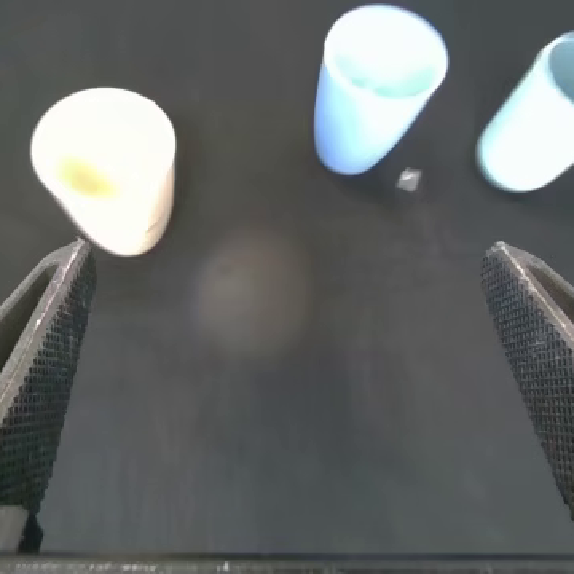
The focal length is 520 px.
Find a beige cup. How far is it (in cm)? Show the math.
Location: (106, 168)
Edge pixels: (103, 88), (103, 249)
Size in the image = 249 - 88 = 161 px
Real size ~ 10.7 cm
Depth = focal length * real size / size in the image = 520 * 10.7 / 161 = 34.6 cm
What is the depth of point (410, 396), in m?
0.355
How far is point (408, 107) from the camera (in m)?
0.318
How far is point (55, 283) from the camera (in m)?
0.108
